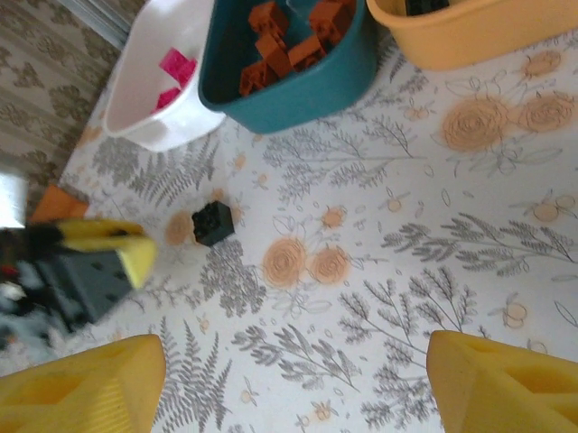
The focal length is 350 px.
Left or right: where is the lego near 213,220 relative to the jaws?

left

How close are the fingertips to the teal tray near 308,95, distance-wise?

~22.8 cm

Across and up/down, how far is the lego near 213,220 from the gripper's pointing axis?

left: 6.9 cm, then down: 6.5 cm

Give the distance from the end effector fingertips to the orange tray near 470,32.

~23.2 cm

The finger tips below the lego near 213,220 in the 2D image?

yes

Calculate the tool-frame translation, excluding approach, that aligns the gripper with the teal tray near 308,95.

right: 1.4 cm, then up: 4.1 cm

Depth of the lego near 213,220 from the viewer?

~31.6 cm

